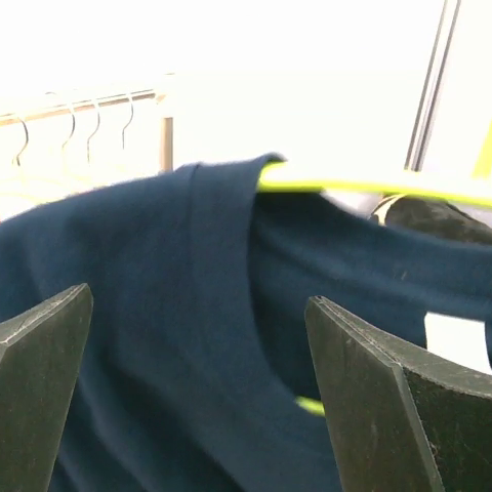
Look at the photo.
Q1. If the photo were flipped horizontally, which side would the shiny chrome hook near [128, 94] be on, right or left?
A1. right

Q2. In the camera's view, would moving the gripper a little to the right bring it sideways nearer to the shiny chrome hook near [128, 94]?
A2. no

